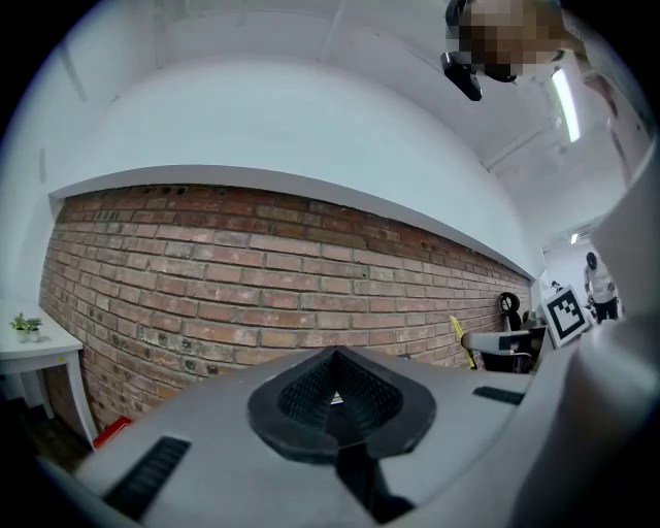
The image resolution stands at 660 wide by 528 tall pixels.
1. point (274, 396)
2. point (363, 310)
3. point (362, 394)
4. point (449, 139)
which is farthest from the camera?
point (449, 139)

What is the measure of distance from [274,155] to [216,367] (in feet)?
2.169

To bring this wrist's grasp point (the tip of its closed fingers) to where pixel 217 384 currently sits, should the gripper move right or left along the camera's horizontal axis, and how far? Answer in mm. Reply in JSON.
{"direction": "left", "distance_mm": 60}

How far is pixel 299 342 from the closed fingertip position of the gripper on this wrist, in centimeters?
38.8

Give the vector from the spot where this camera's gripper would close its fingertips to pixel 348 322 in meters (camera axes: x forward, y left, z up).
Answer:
(0.388, -0.047, -0.137)

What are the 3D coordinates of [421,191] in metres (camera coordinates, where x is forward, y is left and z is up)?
(0.578, -0.386, 0.319)

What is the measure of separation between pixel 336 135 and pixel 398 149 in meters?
0.331

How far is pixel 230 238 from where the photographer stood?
44.7 centimetres

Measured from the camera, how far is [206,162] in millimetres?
333

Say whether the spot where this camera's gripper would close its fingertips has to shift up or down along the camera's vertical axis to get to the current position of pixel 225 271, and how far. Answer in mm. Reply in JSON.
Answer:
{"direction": "up", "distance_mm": 34}

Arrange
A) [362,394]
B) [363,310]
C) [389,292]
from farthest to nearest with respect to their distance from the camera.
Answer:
[389,292]
[363,310]
[362,394]

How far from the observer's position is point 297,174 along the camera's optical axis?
1.341ft

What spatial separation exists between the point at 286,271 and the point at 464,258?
1.033 metres

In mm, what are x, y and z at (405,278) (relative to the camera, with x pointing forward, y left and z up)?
(613, -311, -57)

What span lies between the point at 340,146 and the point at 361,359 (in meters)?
0.643

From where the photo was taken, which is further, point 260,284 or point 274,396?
point 260,284

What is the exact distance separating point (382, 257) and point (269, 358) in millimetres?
529

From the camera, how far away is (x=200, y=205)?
0.434 metres

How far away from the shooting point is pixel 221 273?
1.362 ft

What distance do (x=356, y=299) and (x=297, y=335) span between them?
0.227 metres

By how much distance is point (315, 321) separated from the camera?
0.467m

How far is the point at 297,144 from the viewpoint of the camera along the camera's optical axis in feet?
1.439

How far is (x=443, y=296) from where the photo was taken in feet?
2.184

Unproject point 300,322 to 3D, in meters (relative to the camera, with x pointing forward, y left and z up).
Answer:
(0.454, 0.094, -0.175)

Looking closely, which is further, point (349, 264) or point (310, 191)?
point (349, 264)

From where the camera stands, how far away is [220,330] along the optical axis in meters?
0.376

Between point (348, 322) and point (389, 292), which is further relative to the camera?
point (389, 292)
